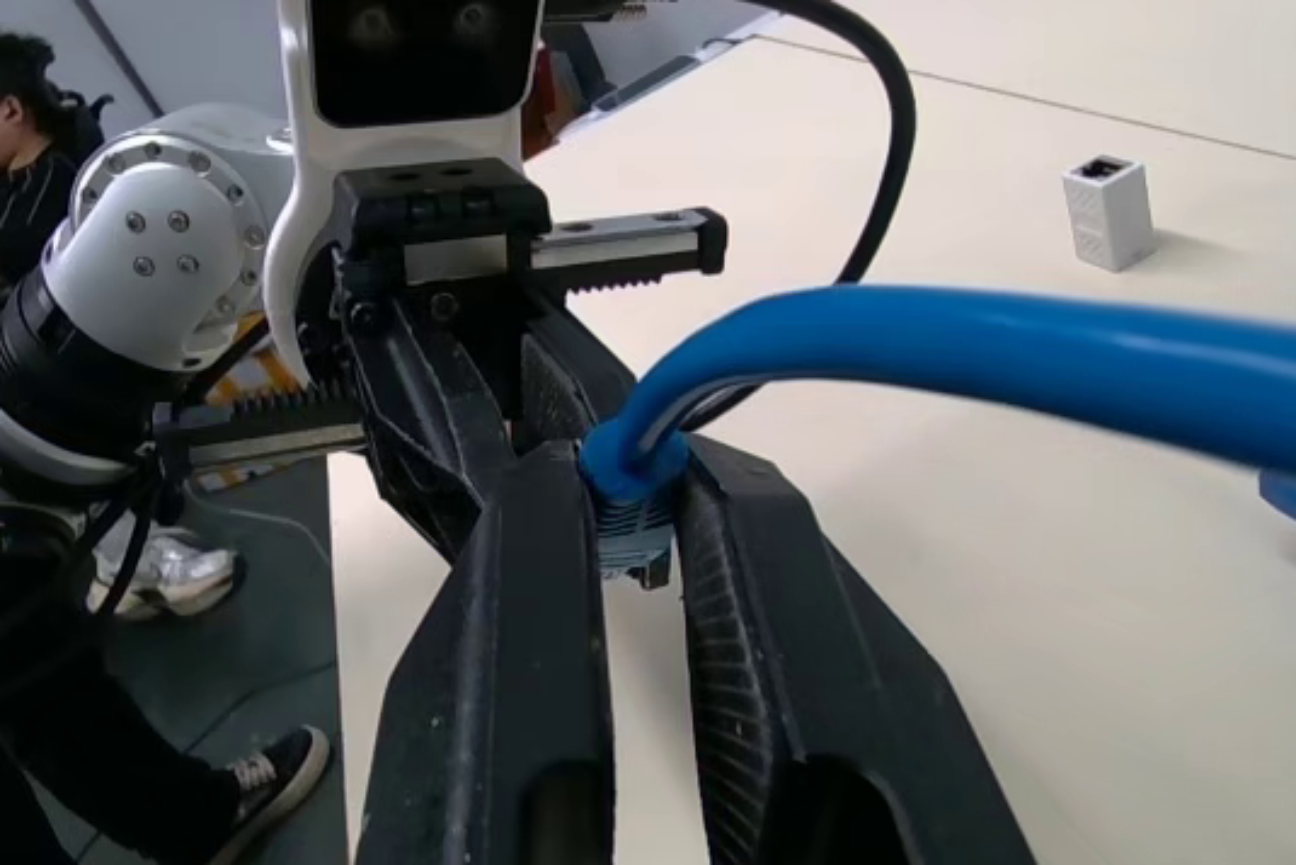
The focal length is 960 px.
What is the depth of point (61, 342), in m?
0.261
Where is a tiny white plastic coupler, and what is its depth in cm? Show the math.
Pixel: (1105, 209)
Edges: (1100, 155), (1122, 270)
Apparent span = sqrt((1122 - 1100)^2 + (270 - 155)^2) = 117 px
Actual span ≈ 4.0 cm
Depth = focal length * actual span / apparent span = 960 * 4.0 / 117 = 32.8 cm
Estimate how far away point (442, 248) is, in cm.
15.7
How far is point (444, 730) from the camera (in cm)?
6.1
